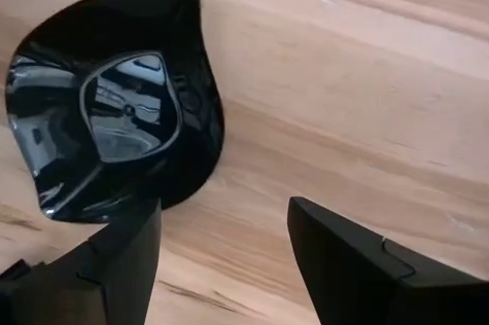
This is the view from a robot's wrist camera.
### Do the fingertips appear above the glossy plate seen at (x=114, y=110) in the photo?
No

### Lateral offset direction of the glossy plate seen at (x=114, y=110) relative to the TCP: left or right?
Left

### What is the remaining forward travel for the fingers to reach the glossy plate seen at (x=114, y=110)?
0.043 meters

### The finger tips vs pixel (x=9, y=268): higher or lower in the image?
Higher

